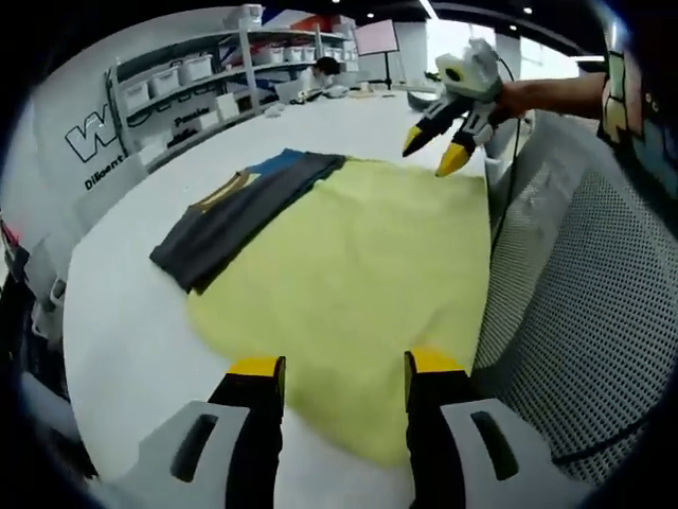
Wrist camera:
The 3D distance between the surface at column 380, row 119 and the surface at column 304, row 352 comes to 71.1 cm.
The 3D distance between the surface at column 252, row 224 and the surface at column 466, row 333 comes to 25.3 cm.
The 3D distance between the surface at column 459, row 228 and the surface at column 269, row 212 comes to 22.8 cm.
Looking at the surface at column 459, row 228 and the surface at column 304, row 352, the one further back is the surface at column 459, row 228.
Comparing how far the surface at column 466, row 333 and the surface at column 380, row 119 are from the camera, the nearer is the surface at column 466, row 333.
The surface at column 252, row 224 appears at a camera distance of 25.8 cm.
